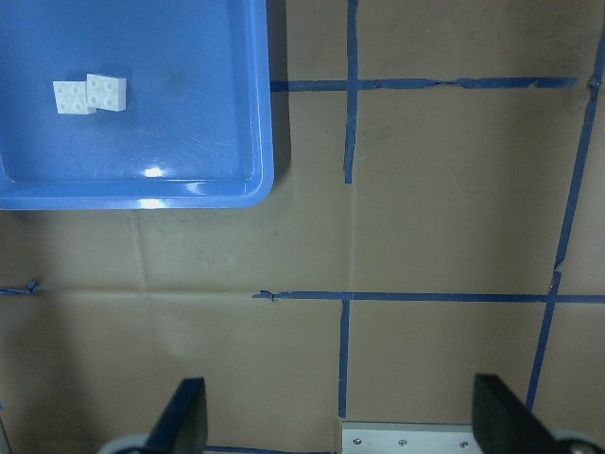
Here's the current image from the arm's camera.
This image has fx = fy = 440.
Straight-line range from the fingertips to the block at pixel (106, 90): 401 millimetres.
